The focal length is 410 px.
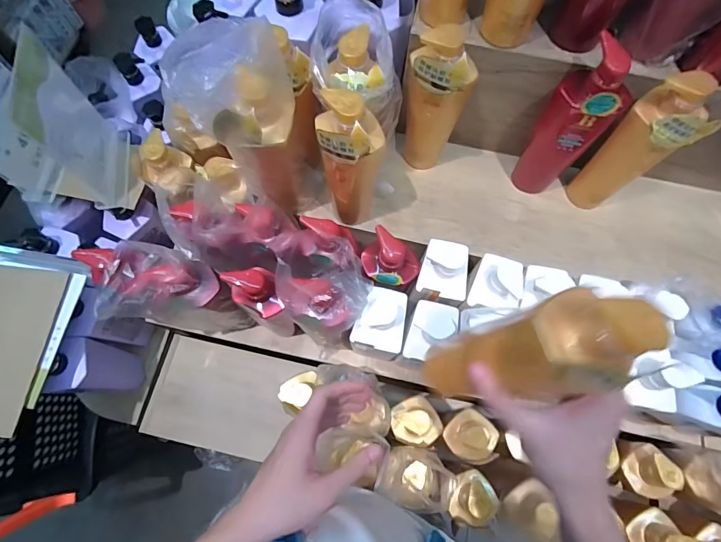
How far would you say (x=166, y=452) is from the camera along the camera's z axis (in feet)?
4.70

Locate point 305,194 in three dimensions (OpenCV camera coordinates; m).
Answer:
(-0.085, -0.120, 0.636)

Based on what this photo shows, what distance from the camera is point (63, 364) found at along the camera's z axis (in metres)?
0.63

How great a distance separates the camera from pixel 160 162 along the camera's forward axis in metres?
0.60

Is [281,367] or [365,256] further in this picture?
[281,367]

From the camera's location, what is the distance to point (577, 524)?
32.2 centimetres

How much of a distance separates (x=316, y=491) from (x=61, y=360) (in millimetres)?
499

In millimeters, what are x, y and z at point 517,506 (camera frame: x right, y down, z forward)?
(227, 341, 589)

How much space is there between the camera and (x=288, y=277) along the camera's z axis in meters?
0.49

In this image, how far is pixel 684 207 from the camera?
0.63m

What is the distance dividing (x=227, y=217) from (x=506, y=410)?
427 mm

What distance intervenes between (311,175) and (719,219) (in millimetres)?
646

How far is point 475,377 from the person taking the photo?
0.34 metres

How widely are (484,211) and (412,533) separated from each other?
0.47 m

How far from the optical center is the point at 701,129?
47.1 cm

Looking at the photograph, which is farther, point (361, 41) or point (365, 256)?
point (365, 256)

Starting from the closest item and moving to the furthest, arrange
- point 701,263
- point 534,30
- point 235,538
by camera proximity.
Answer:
point 235,538 < point 534,30 < point 701,263

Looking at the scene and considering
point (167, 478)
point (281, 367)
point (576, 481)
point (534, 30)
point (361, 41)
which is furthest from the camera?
point (167, 478)

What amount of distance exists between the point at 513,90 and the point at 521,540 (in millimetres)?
633

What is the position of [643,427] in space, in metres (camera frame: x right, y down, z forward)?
(0.490, 0.271, 0.705)

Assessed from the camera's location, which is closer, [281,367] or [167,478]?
[281,367]

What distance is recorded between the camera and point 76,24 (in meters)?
2.08

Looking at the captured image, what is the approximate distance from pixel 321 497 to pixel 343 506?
0.08 meters
